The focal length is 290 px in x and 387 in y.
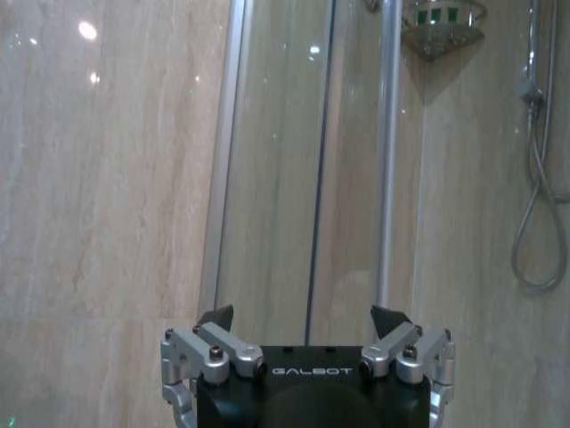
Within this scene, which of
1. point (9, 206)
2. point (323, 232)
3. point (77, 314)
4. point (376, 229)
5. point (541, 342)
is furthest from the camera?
point (541, 342)

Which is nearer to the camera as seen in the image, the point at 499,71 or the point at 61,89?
the point at 61,89

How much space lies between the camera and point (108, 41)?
610mm

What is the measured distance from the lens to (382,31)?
0.395 m

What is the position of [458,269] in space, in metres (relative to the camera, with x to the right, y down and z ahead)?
(0.592, 0.140, 1.019)

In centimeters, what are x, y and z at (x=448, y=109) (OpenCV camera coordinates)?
(61.4, -31.2, 112.3)

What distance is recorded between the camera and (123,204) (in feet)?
2.053

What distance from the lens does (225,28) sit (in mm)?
748

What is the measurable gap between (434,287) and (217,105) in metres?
0.898

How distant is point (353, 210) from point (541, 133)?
85.6 centimetres

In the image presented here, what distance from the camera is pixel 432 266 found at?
3.590 feet

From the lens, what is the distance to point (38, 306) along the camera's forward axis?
552 millimetres

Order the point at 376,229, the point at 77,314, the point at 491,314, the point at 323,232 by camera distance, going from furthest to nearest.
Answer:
the point at 491,314
the point at 77,314
the point at 323,232
the point at 376,229

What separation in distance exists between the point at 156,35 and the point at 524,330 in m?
1.162

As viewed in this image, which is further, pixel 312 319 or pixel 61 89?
pixel 61 89

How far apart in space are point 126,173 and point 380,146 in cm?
53.8

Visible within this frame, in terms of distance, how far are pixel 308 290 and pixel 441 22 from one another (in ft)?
3.438

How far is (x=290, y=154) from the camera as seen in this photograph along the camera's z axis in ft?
1.613

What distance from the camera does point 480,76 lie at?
1.041 meters

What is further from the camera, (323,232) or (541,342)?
(541,342)

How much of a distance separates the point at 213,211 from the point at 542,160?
96.6 cm

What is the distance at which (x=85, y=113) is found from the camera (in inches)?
23.16

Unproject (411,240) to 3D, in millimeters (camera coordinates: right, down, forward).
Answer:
(496, 72, 1179)
